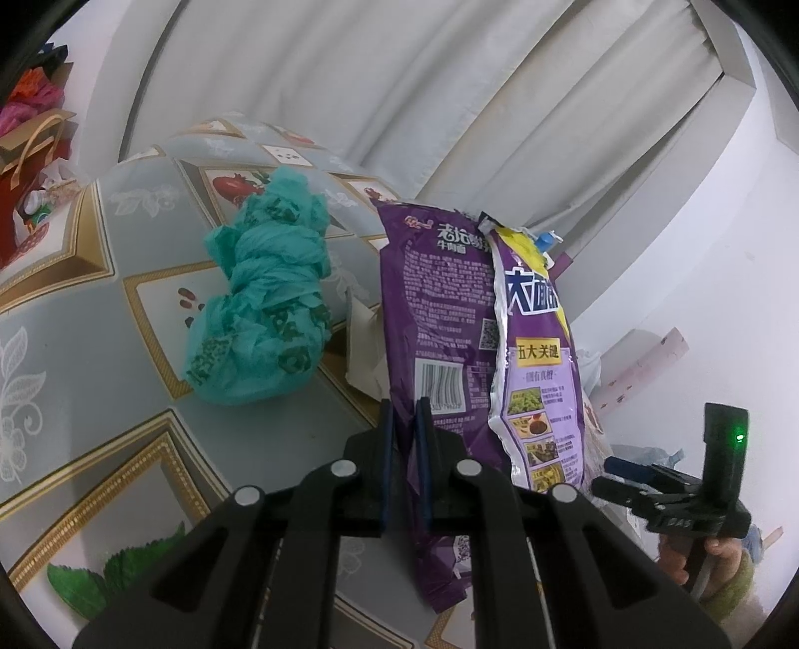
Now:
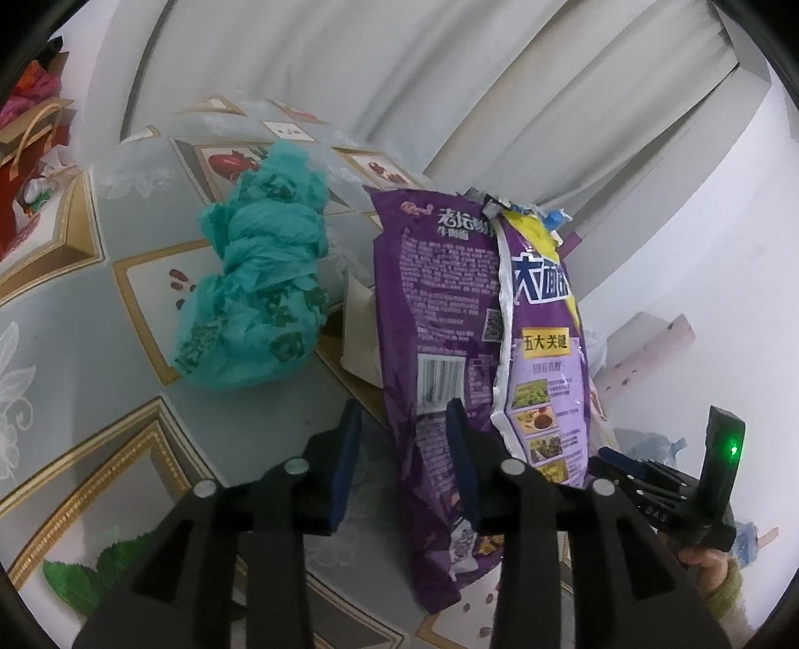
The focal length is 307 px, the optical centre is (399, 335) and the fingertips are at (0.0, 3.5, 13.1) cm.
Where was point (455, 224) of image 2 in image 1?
[453, 239]
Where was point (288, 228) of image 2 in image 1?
[293, 249]
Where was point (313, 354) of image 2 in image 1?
[317, 370]
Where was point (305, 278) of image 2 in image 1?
[310, 296]
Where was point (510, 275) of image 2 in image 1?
[504, 287]
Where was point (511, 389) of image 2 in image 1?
[507, 395]
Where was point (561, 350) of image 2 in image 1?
[553, 359]
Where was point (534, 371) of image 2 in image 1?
[527, 379]
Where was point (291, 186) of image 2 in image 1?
[294, 209]
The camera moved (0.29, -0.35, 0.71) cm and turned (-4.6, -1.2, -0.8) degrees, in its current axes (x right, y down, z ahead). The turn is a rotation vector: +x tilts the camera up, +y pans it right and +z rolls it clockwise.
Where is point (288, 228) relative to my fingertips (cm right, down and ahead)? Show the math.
In image 1: (293, 249)
Lens distortion: too large to triangulate
Depth by eye ≈ 11.3 cm
Right of the camera ≈ -4.5 cm
Down from the camera ≈ -4.3 cm
From the fingertips = (right, down, depth) − fingertips = (-4.5, -4.3, 11.3) − (0.0, 3.5, 13.1) = (-4.5, -7.8, -1.8) cm
Is that point where the fingertips would close? no
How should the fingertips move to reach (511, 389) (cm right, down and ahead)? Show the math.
In image 1: (507, 395)
Lens distortion: too large to triangulate
Depth by eye ≈ 14.2 cm
Right of the camera ≈ 5.5 cm
Down from the camera ≈ 2.6 cm
From the fingertips = (right, down, depth) − fingertips = (5.5, 2.6, 14.2) − (0.0, 3.5, 13.1) = (5.5, -0.9, 1.1) cm
Is that point where the fingertips would close? no
